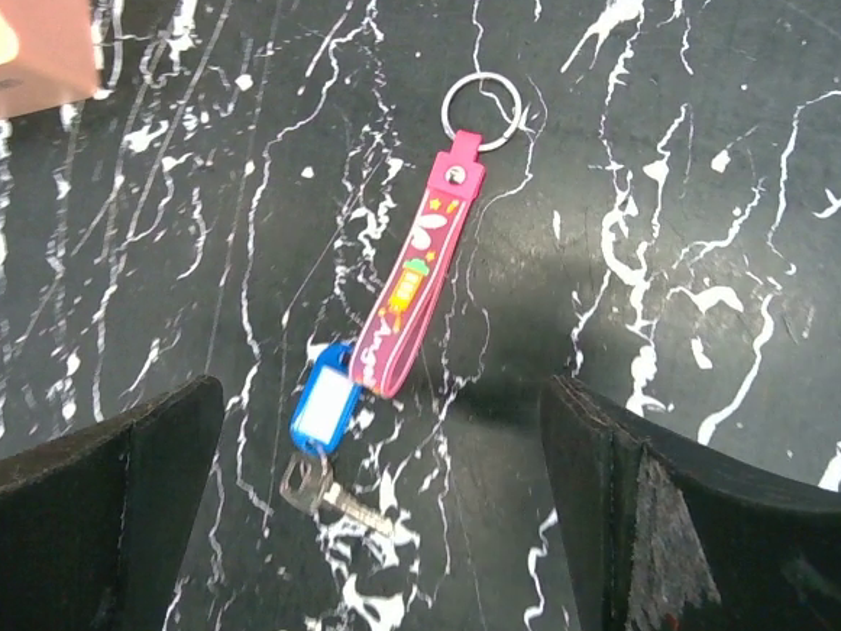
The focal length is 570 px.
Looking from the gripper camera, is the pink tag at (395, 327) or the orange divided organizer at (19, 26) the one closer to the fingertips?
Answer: The pink tag
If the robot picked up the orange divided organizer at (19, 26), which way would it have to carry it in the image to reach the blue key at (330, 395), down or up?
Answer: Down
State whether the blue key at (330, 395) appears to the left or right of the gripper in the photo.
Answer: Left
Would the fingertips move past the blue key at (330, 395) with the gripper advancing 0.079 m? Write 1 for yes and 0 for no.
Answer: 1
